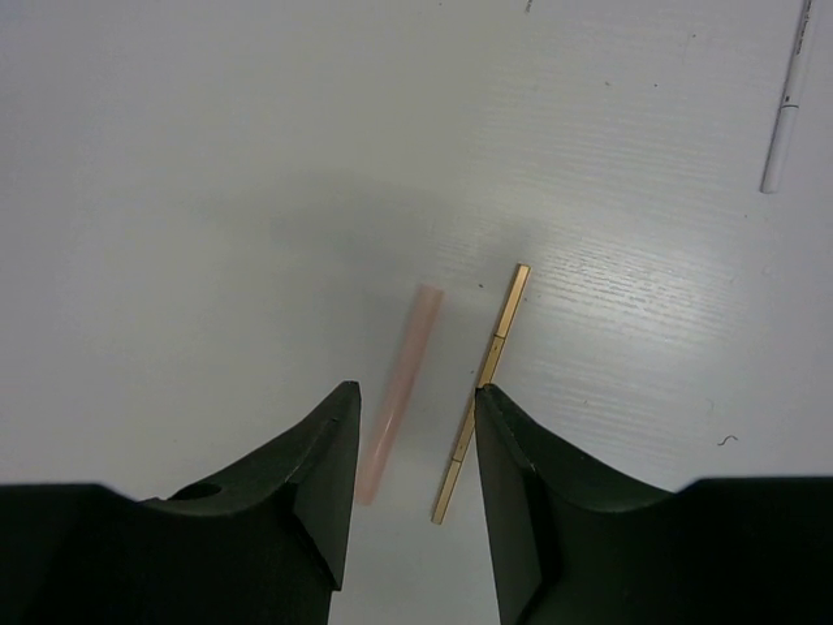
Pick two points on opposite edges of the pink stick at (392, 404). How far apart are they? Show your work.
Actual size ≈ 13.2 cm
Opposite edges: (360, 503), (432, 288)
Size in pixels = √((432 - 360)² + (503 - 288)²) = 227 px
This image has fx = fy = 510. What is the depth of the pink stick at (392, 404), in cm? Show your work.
Distance from the camera = focal length × actual size / size in pixels = 510 × 13.2 / 227 = 29.7 cm
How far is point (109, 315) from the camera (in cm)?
31.2
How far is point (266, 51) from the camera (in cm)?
28.0
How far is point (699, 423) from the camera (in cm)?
26.7
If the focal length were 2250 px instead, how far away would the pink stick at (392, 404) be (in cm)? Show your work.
Distance from the camera = focal length × actual size / size in pixels = 2250 × 13.2 / 227 = 130.8 cm
